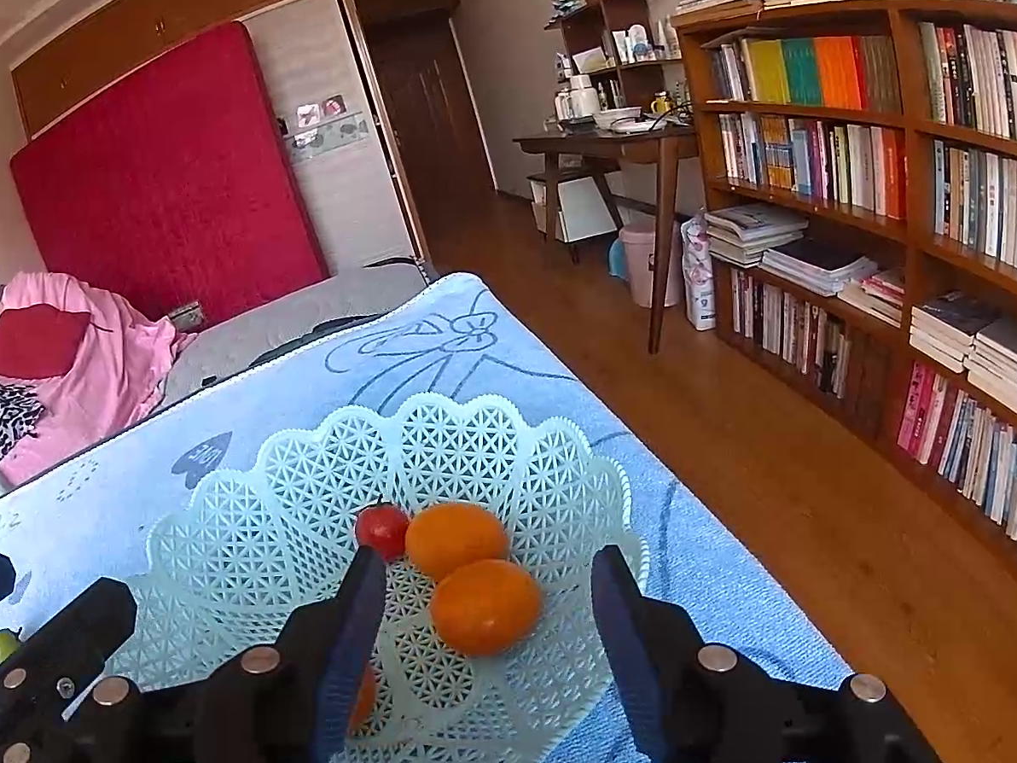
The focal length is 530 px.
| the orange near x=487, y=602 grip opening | 1.6 inches. |
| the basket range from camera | 9.6 inches. |
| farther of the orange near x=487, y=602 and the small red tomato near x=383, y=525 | The small red tomato. |
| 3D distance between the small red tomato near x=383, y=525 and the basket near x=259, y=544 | 2.7 inches. |
